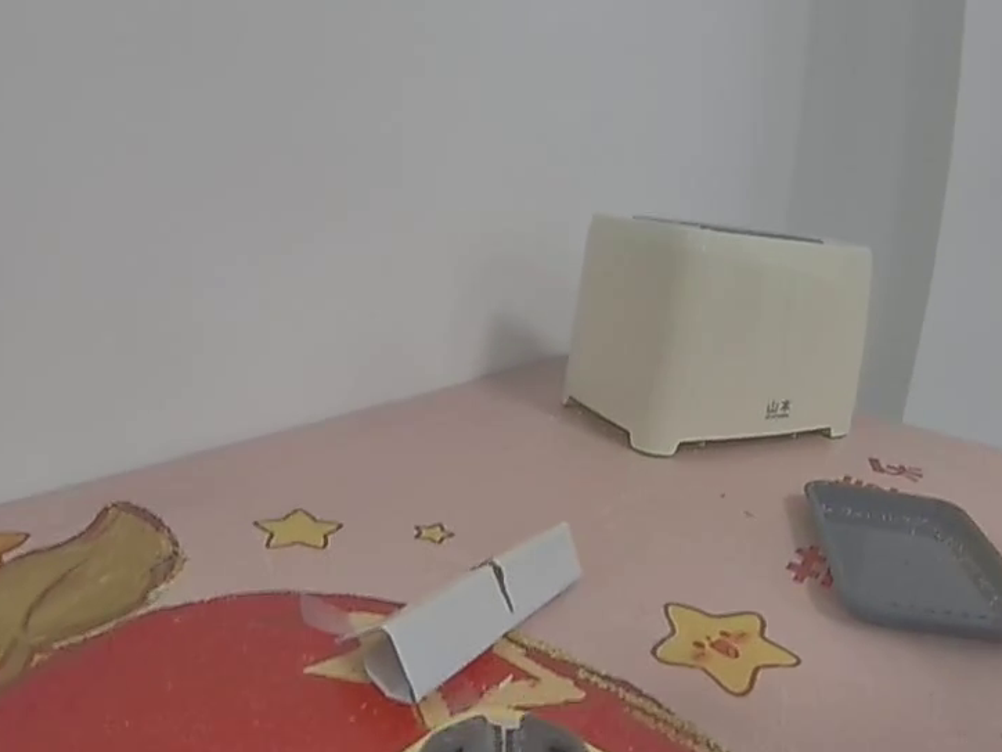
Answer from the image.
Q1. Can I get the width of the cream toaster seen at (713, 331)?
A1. 15.1 centimeters.

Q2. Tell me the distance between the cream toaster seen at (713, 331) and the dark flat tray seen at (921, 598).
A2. 22.8 centimeters.

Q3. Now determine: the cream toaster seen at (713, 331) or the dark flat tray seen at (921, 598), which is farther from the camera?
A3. The cream toaster.

